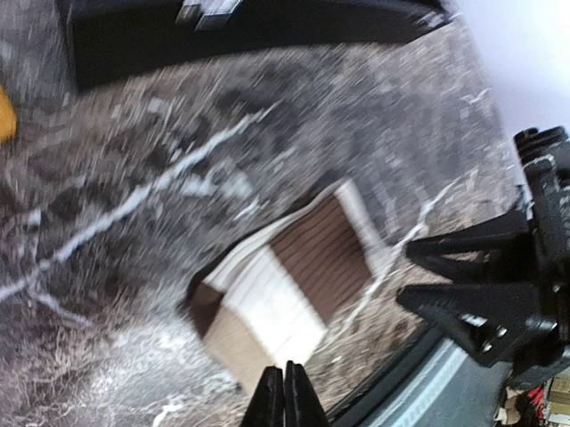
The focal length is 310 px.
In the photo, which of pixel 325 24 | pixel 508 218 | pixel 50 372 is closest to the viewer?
pixel 50 372

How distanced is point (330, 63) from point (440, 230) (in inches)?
8.56

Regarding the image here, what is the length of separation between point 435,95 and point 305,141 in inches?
9.38

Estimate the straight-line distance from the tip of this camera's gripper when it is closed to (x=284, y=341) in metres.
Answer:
0.10

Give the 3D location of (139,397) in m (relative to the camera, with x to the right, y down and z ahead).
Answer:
(-0.081, 0.108, 0.146)

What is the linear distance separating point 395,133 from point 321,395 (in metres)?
0.25

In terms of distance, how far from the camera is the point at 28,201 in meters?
0.12

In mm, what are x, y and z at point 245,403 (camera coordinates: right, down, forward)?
(-22, 128, 180)

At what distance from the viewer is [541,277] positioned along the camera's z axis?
4.41 inches

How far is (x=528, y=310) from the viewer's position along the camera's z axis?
102mm

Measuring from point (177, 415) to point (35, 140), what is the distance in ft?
0.60

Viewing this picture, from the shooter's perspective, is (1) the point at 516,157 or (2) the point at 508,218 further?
(1) the point at 516,157

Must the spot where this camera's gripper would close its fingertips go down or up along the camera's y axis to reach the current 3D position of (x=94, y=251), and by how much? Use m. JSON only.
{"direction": "up", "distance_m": 0.032}

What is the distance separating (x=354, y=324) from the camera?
0.23 m

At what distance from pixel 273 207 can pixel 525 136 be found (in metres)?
0.15

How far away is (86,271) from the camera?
0.14m

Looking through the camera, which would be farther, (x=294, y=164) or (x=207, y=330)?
(x=294, y=164)

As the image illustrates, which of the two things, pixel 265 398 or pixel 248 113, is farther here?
pixel 248 113

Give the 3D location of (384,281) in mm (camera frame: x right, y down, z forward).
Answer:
(95, 59, 256)

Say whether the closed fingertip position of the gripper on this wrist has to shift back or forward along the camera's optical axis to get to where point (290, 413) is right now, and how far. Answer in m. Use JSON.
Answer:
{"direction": "back", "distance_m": 0.027}

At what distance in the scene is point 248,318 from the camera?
0.17 metres

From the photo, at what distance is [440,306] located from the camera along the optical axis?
143 millimetres

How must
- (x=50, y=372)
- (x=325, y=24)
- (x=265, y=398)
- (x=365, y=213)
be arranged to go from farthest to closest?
(x=365, y=213), (x=325, y=24), (x=50, y=372), (x=265, y=398)

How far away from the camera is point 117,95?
15.2cm

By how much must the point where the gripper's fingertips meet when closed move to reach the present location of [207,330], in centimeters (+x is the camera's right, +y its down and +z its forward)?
(-4.0, 1.1, 6.5)

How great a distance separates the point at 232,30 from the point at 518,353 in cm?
24.5

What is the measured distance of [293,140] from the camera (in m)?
0.21
